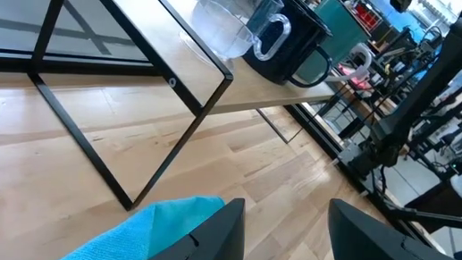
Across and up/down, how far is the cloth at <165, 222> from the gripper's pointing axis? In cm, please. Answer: 11.1 cm to the left; 9.9 cm down.
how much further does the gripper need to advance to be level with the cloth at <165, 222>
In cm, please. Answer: 15.5 cm.
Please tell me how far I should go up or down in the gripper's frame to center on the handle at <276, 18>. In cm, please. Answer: 9.2 cm up.
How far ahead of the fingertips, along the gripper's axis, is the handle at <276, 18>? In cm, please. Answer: 20.8 cm.
